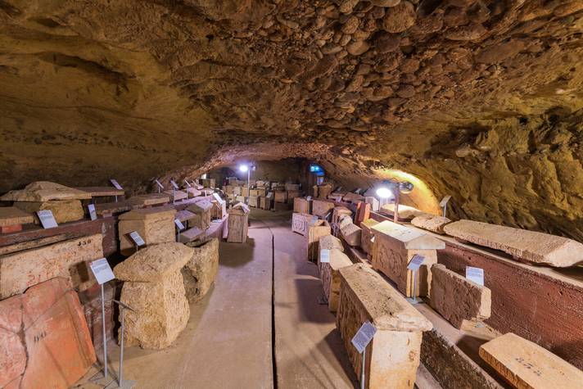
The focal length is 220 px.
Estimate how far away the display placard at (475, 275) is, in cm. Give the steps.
Edges: (478, 267), (478, 285)
Physical size ≈ 21.8 cm
Size in the image = 285 − 267 = 18 px
Distance = focal length × physical size / size in the image = 220 × 21.8 / 18 = 266.4 cm
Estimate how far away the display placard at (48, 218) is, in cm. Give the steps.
Edges: (42, 209), (50, 228)
Physical size ≈ 22.6 cm
Size in the image = √((50 − 42)² + (228 − 209)²) = 21 px
Distance = focal length × physical size / size in the image = 220 × 22.6 / 21 = 236.8 cm
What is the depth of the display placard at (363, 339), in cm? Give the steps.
Edges: (372, 323), (355, 348)
Physical size ≈ 26.4 cm
Size in the image = √((372 − 355)² + (348 − 323)²) = 30 px
Distance = focal length × physical size / size in the image = 220 × 26.4 / 30 = 193.6 cm
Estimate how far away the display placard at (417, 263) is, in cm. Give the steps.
Edges: (421, 254), (410, 270)
Physical size ≈ 27.9 cm
Size in the image = √((421 − 410)² + (270 − 254)²) = 19 px
Distance = focal length × physical size / size in the image = 220 × 27.9 / 19 = 323.1 cm
